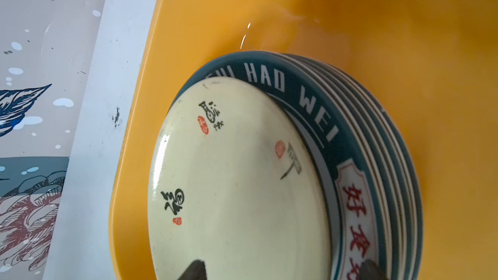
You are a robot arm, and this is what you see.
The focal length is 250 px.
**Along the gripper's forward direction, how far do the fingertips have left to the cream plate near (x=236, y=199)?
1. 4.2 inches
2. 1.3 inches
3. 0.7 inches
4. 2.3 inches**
4. 2.3 inches

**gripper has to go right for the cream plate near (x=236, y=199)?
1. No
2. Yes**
1. No

